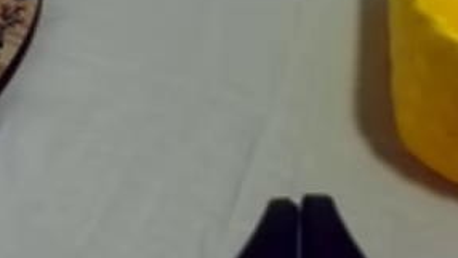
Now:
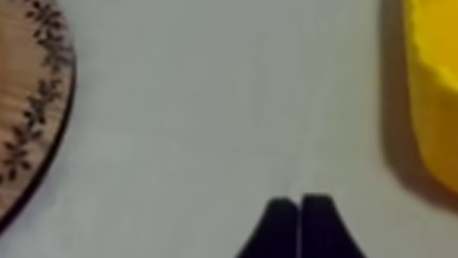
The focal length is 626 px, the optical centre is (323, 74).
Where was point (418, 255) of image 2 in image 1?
[389, 228]
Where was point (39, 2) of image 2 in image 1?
out of view
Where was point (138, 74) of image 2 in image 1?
[107, 14]
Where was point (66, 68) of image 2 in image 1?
out of view
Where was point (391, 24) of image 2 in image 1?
[372, 2]
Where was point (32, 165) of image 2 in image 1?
out of view
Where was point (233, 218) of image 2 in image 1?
[192, 167]
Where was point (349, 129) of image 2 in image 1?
[323, 94]
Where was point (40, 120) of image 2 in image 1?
out of view
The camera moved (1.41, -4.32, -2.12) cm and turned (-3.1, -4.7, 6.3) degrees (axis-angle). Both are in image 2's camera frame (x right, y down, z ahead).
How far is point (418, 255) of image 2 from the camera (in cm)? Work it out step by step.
In image 1: (389, 228)
Lens distortion: too large to triangulate
Estimated depth ~ 33.1 cm
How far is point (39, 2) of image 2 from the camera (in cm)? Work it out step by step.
In image 1: out of view, so can't triangulate
Estimated depth ~ 41.0 cm
